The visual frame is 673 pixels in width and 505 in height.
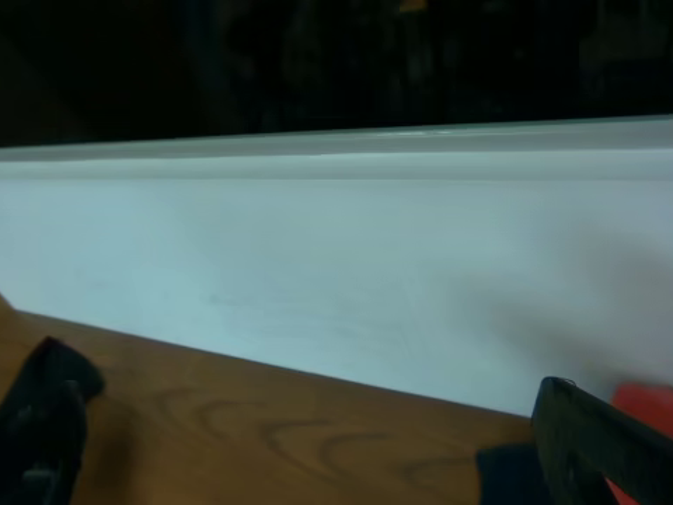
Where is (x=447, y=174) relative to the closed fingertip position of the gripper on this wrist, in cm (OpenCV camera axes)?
(10.1, -10.1, 30.0)

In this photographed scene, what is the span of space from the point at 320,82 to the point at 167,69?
0.596ft

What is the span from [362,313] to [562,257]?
233mm

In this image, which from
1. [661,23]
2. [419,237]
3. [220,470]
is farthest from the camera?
[220,470]

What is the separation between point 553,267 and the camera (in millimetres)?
421

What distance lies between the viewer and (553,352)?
0.494 metres

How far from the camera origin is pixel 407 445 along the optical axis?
0.590m

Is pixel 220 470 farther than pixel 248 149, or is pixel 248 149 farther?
pixel 220 470

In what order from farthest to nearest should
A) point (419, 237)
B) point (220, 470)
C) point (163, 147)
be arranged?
1. point (220, 470)
2. point (163, 147)
3. point (419, 237)

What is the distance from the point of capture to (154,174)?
1.713 ft

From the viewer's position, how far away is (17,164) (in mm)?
616

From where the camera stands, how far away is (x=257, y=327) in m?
0.667

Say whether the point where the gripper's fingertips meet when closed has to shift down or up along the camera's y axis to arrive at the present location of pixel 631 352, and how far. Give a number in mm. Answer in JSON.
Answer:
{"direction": "down", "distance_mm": 63}

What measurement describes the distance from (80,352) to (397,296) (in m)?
0.662

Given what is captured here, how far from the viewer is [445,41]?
1.214ft

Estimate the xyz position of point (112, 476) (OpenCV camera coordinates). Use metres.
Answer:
(-0.323, 0.324, 0.634)

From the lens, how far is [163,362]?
2.556ft

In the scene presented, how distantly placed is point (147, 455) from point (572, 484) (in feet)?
2.283

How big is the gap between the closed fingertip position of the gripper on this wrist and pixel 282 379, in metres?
0.636

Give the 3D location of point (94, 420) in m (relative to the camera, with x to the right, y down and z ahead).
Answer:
(-0.396, 0.274, 0.716)

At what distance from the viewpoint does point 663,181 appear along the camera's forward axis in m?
0.340

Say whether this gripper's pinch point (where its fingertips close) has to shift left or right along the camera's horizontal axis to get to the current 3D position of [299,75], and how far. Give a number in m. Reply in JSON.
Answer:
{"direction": "left", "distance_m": 0.029}

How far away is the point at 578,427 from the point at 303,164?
15.15 inches

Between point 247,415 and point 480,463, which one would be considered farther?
point 247,415

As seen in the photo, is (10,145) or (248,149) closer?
(248,149)

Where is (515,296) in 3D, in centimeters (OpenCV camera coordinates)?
(17.4, 4.3, 45.8)

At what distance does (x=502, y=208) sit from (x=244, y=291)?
1.162 feet
